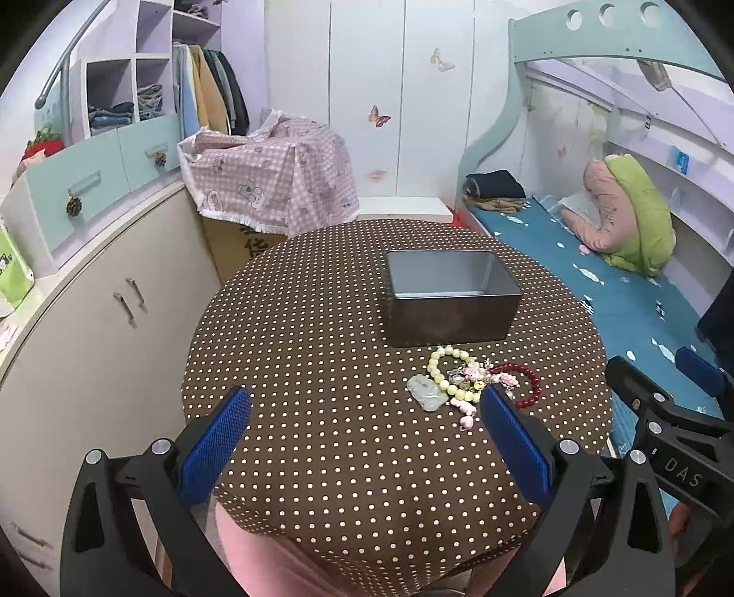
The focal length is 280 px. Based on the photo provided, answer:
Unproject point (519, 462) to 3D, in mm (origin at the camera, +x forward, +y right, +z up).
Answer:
(71, 48, -49)

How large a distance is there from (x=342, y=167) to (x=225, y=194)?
2.179 ft

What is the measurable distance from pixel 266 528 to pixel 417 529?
0.389 feet

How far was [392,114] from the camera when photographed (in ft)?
4.387

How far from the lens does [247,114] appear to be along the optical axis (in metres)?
1.168

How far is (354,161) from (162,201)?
3.680 ft

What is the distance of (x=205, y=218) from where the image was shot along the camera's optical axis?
3.169 ft

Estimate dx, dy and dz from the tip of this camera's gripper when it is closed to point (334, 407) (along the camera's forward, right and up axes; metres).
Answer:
(0.126, -0.032, -0.060)

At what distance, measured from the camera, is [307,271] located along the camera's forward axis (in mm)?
434

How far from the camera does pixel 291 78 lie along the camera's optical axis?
1.151 metres

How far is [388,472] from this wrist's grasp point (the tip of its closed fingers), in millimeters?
127

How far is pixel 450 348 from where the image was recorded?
0.300 metres

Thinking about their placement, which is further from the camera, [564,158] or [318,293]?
[564,158]

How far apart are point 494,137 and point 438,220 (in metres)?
0.678

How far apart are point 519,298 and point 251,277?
38.4 centimetres

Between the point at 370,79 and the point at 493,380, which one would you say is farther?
the point at 370,79

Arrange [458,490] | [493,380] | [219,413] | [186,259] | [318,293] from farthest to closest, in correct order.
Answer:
1. [186,259]
2. [318,293]
3. [493,380]
4. [458,490]
5. [219,413]

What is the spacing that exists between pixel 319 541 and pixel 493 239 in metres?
0.559

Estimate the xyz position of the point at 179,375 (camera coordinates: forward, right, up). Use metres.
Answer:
(0.823, -0.670, -0.239)

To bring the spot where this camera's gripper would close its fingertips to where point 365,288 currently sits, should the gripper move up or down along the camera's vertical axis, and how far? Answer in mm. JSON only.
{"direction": "up", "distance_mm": 62}

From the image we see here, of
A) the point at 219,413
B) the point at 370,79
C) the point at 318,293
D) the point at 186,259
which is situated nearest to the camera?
the point at 219,413

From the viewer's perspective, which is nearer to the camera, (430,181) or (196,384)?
(196,384)

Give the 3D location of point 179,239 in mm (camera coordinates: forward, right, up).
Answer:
(834, -680, 244)

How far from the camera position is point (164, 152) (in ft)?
2.486

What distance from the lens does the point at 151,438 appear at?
2.015 feet

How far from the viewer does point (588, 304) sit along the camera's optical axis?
80.9 centimetres

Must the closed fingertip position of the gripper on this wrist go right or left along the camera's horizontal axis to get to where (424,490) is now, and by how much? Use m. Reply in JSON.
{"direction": "right", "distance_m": 0.046}
